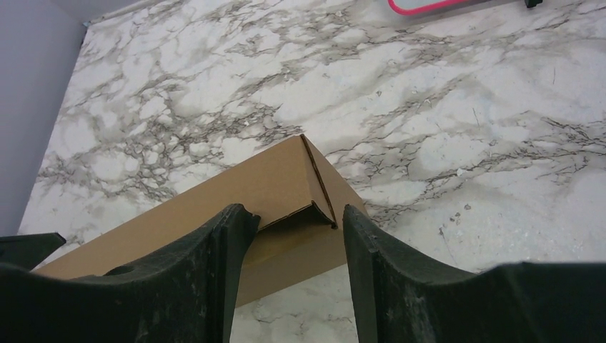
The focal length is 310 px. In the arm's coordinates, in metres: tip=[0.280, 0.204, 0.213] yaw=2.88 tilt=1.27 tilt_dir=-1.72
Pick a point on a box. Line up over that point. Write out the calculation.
Box: at (289, 187)
Going straight down, the gripper lands at: (294, 212)
Error right in the image ≈ -0.005 m
Error up in the image ≈ 0.014 m
Image right, in the arm's axes = (cos(yaw), sin(yaw)) = (cos(2.88), sin(2.88)) = (-0.966, 0.259)
Image up, in the arm's axes = (-sin(yaw), cos(yaw)) = (-0.259, -0.966)
Move = error right · image right + error up · image up = -0.005 · (-0.966, 0.259) + 0.014 · (-0.259, -0.966) = (0.001, -0.015) m
Goal = tip + move = (0.280, 0.204) + (0.001, -0.015) = (0.281, 0.189) m
Length of the move = √(0.001² + (-0.015)²) = 0.015 m
Lined up before the move (within 0.02 m)? 0.015 < 0.02, so yes
